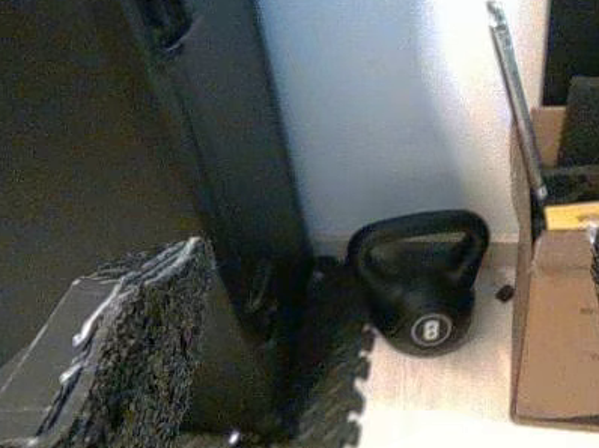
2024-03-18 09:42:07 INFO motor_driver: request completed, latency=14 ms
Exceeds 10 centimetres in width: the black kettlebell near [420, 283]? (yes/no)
yes
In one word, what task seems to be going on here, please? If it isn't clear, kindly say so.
Unclear
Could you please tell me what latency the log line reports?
The log line reports a latency of 14 ms.
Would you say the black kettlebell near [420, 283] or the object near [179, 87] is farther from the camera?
the black kettlebell
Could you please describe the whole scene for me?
The photo shows the corner of a room with a pale wall and a light floor, where a black kettlebell sits beside some dark matting with a jagged edge. A large dark object stands on the left, and an open cardboard box holding various items is on the right. A dark, rough-textured object is in the lower left foreground.
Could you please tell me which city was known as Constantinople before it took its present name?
The city once known as Constantinople is now called Istanbul.
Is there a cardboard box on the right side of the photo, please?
Yes, there is.
